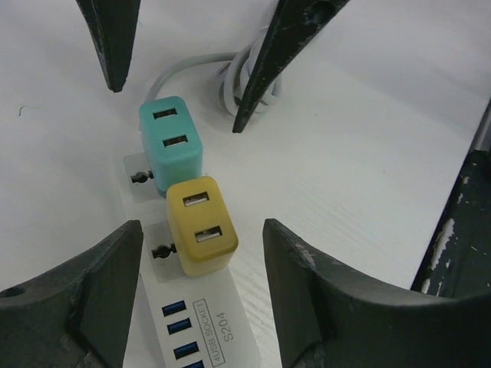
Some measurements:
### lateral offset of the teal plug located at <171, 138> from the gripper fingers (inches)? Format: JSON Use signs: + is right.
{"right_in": -0.6}

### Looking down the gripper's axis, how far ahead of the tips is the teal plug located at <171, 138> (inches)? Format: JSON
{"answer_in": 1.8}

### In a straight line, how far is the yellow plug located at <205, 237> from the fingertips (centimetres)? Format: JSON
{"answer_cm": 0.6}

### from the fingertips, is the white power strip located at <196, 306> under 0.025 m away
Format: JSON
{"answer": false}

